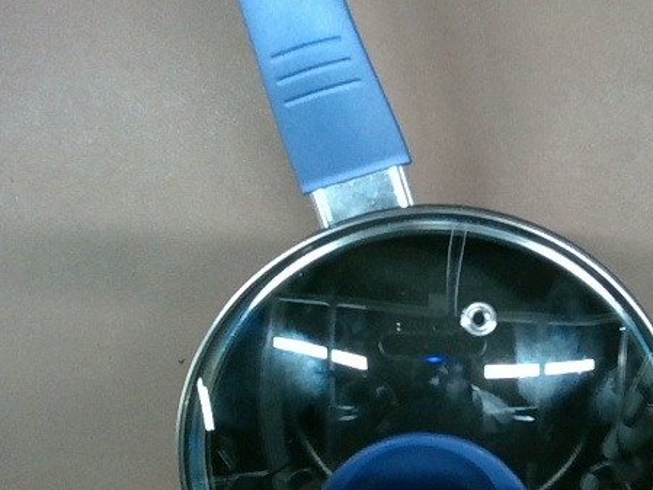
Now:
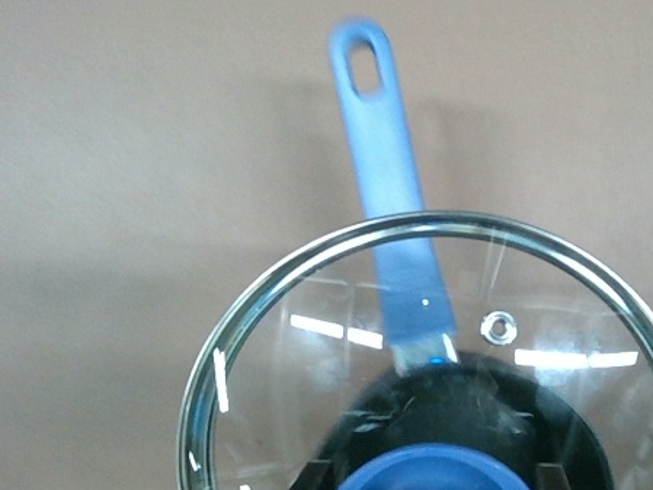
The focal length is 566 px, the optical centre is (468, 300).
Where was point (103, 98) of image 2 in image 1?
out of view
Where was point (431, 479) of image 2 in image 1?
moved
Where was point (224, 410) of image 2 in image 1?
moved
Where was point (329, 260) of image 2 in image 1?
moved
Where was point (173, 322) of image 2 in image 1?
[47, 202]
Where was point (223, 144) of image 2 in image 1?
out of view
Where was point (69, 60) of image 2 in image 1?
out of view
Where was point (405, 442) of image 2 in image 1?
moved
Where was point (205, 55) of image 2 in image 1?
out of view
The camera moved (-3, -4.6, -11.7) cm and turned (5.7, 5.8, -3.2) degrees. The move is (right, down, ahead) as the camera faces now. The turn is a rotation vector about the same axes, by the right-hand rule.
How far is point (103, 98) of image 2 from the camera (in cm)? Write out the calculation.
In image 1: out of view, so can't triangulate
Depth by eye ≈ 34.5 cm
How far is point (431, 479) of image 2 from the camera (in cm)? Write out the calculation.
In image 1: it moved, so can't triangulate
Depth by eye ≈ 14.3 cm
